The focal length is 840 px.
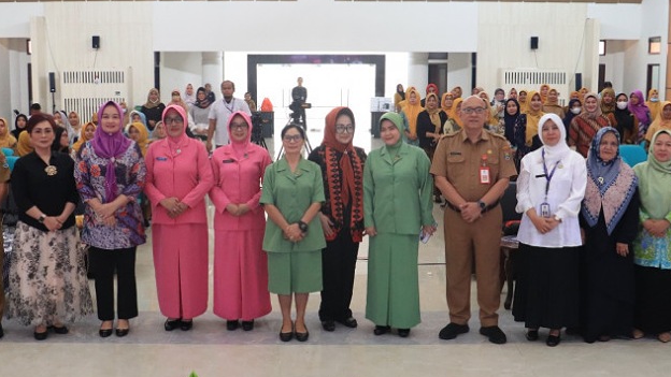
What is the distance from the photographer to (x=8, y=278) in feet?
18.9

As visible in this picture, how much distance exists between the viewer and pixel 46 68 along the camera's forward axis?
50.5ft

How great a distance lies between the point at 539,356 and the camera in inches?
198

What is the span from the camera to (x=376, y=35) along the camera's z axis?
15.1 m

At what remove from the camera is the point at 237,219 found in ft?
17.7

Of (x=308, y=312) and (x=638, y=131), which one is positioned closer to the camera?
(x=308, y=312)

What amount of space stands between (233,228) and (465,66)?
1273cm

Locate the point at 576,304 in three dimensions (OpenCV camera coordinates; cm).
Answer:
(150, 72, 524)

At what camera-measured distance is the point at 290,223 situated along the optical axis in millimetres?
5256

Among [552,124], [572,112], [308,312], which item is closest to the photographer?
[552,124]

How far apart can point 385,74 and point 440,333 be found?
1692cm

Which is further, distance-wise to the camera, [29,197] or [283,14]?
[283,14]

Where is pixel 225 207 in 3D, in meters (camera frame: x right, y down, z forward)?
(-0.70, 0.12, 5.33)

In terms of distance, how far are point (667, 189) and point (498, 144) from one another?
41.3 inches

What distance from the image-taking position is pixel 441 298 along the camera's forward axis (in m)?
6.43

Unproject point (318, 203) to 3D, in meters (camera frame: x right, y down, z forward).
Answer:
(-0.10, 0.09, 5.24)

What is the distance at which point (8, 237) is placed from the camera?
21.2 feet

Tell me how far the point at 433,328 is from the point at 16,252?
2.70 meters

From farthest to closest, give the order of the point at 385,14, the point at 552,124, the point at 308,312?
the point at 385,14, the point at 308,312, the point at 552,124

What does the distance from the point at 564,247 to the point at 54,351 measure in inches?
124

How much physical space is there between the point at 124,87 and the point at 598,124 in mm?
9291

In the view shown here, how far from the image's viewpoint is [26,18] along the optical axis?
15.3 m

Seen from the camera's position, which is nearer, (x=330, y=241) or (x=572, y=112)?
(x=330, y=241)
